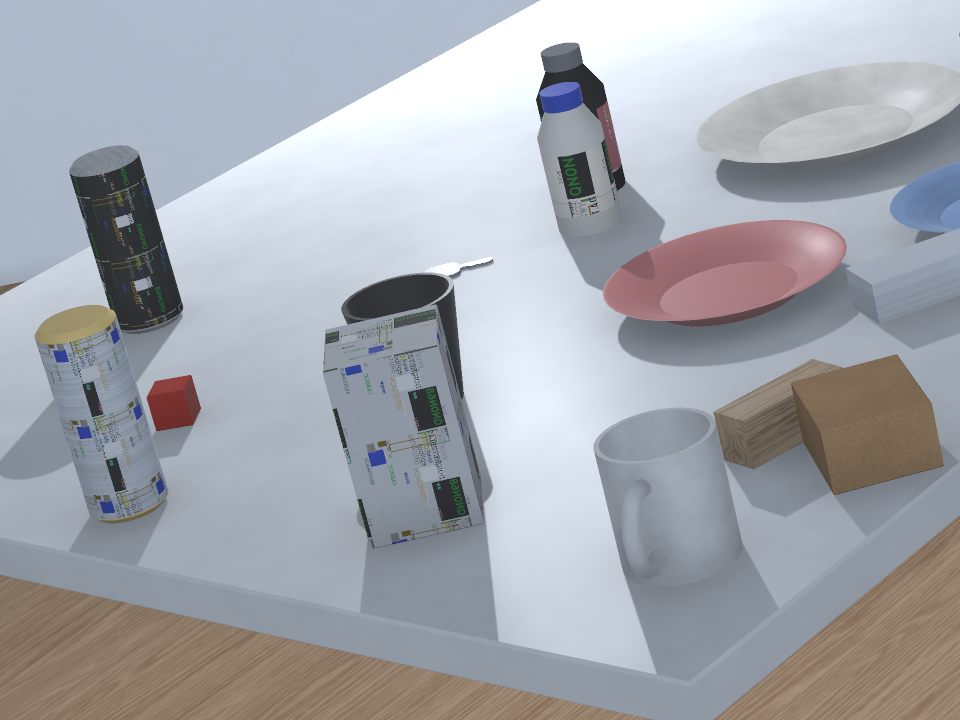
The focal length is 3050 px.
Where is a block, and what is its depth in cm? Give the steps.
Position in the image: (764, 419)
Edge pixels: (767, 383), (799, 443)
Span in pixels = √((799 − 767)² + (443 − 383)²) = 68 px
Real span ≈ 4.2 cm
Distance = focal length × real span ÷ span in pixels = 3050 × 4.2 ÷ 68 = 188.4 cm
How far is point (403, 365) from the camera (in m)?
1.788
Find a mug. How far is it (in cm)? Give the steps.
Position in the image: (668, 497)
Edge pixels: (648, 411), (689, 583)
Span in pixels = √((689 − 648)² + (583 − 411)²) = 177 px
Real span ≈ 10.4 cm
Distance = focal length × real span ÷ span in pixels = 3050 × 10.4 ÷ 177 = 179.2 cm
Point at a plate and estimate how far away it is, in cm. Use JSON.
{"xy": [831, 115], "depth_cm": 235.9}
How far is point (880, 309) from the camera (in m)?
1.966
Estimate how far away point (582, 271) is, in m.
2.183
